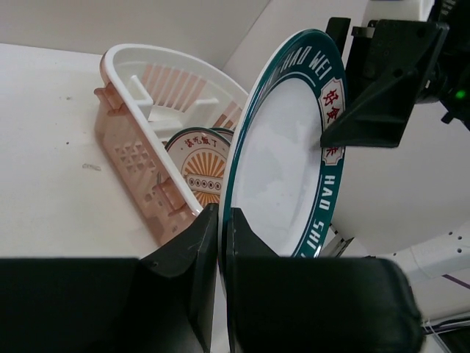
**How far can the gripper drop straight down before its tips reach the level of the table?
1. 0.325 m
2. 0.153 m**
1. 0.325 m

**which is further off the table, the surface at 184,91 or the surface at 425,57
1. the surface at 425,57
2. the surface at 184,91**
1. the surface at 425,57

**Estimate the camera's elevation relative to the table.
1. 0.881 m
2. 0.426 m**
2. 0.426 m

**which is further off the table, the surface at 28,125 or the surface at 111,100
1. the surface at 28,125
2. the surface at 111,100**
2. the surface at 111,100

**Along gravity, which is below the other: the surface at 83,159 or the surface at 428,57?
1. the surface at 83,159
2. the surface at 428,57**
1. the surface at 83,159

